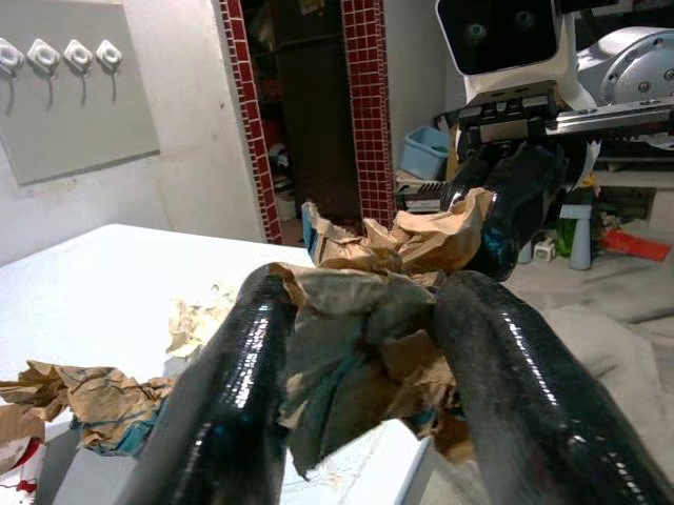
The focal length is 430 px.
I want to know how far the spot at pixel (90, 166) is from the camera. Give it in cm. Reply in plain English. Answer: I'd estimate 84.0 cm.
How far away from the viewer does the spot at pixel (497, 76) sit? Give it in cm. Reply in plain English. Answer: Around 18.7 cm.
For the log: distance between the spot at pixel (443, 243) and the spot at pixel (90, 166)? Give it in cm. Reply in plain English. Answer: That's roughly 91.9 cm.
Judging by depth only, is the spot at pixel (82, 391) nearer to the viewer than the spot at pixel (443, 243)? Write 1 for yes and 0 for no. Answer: 0
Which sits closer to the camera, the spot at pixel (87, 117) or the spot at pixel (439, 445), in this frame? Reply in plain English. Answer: Closer: the spot at pixel (439, 445)
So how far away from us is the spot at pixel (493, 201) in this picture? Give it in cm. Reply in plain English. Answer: 13.1 cm or so.
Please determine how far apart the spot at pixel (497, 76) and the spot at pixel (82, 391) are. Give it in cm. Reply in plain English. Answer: About 31.4 cm.
